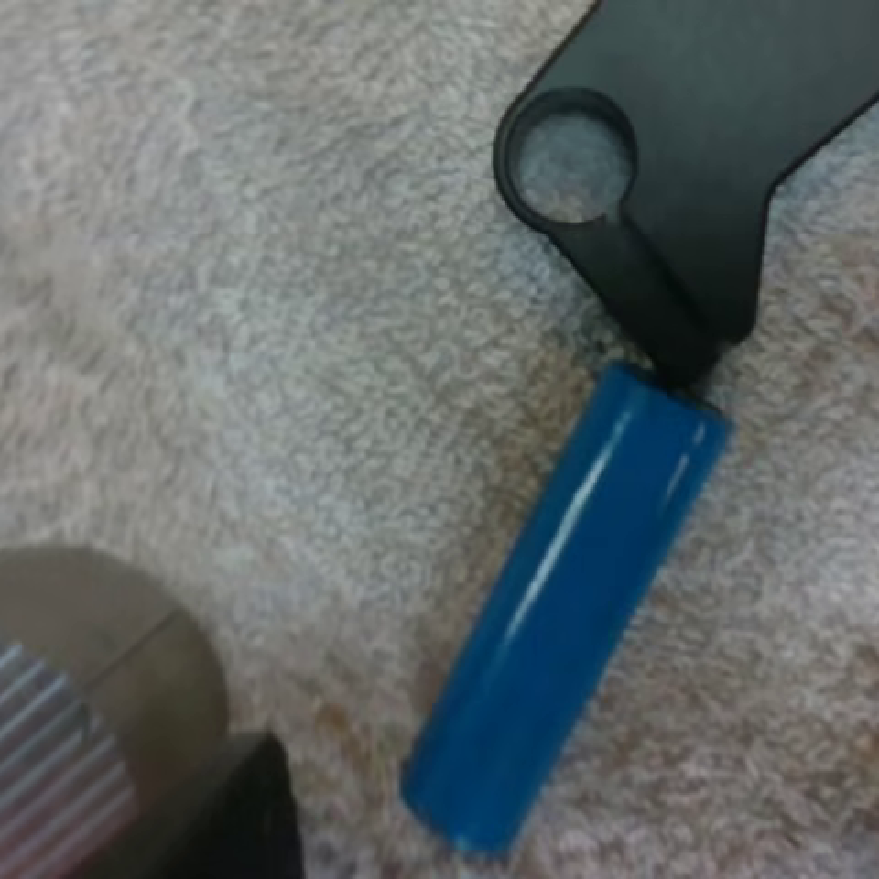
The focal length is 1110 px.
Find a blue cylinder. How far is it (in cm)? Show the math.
Pixel: (645, 447)
Edge pixels: (439, 832), (671, 395)
Size in the image = sqrt((671 - 439)^2 + (832 - 395)^2) = 495 px
True size: about 6.4 cm
Distance = focal length * true size / size in the image = 1110 * 6.4 / 495 = 14.4 cm
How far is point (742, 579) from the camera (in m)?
0.15
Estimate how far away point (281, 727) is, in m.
0.16
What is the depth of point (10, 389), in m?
0.15
